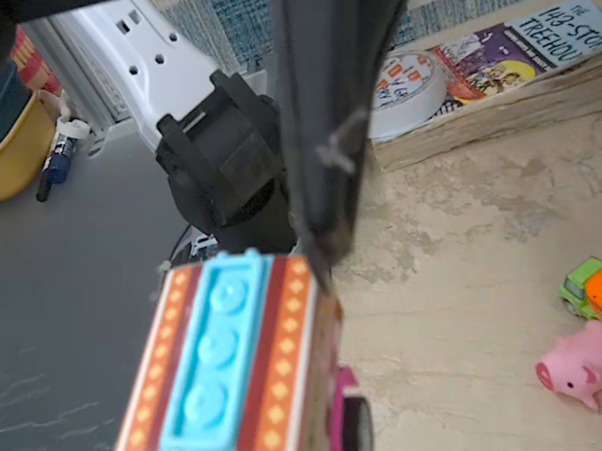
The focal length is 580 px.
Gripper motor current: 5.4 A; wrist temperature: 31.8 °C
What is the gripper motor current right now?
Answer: 5.4 A
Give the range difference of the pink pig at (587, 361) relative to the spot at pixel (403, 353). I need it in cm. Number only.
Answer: -7.3
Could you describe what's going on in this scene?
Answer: A dark gripper finger hangs in front of a colorful toy with a light blue studded top and orange and red stripes. Behind it are a black and white mechanical part, a worn pale surface with a pink pig and a small green and orange toy vehicle, and a wooden-edged area holding a roll of tape and books. A yellow container sits off to the left on a dark grey surface.
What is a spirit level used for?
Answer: Checking whether a surface is level
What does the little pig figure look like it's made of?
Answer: Plastic or rubber
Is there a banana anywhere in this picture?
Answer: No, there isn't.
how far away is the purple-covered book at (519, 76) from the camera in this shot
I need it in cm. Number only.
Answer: 48.3
